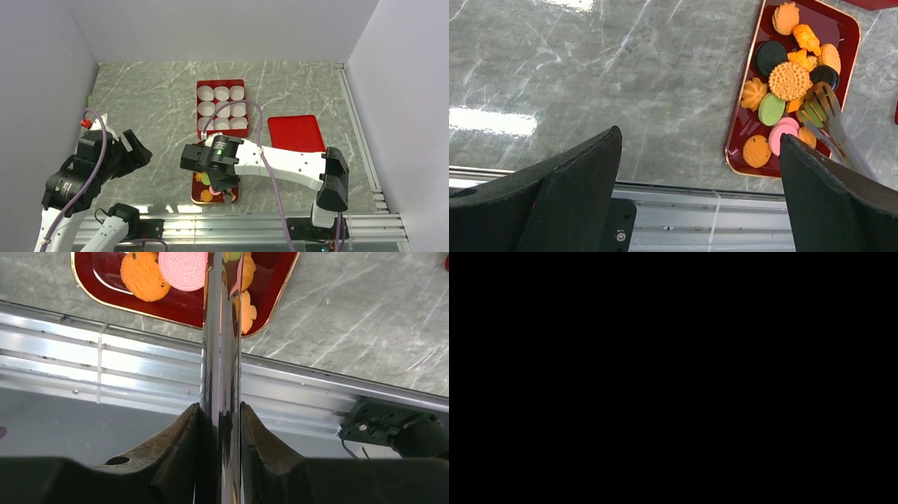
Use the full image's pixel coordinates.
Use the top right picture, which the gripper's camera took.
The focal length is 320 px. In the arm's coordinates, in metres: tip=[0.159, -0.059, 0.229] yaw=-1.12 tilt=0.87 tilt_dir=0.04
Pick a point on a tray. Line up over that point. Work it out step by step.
Tray: pixel (825, 23)
Where the gripper would land: (620, 96)
Offset right in the picture: about 0.275 m
Offset up in the picture: about 0.095 m
Picture right, in the arm's axes = (cos(yaw), sin(yaw)) = (cos(-1.12), sin(-1.12)) = (0.436, -0.900)
Picture up, in the arm's axes = (-sin(yaw), cos(yaw)) = (0.900, 0.436)
Move = offset right * picture right + offset up * picture up = 0.275 * (0.436, -0.900) + 0.095 * (0.900, 0.436) = (0.205, -0.206) m
Goal = tip + move = (0.159, -0.059) + (0.205, -0.206) = (0.364, -0.265) m
Length of the move = sqrt(0.205^2 + (-0.206)^2) = 0.291 m
Lined up before the move (within 0.02 m)? 0.291 >= 0.02, so no
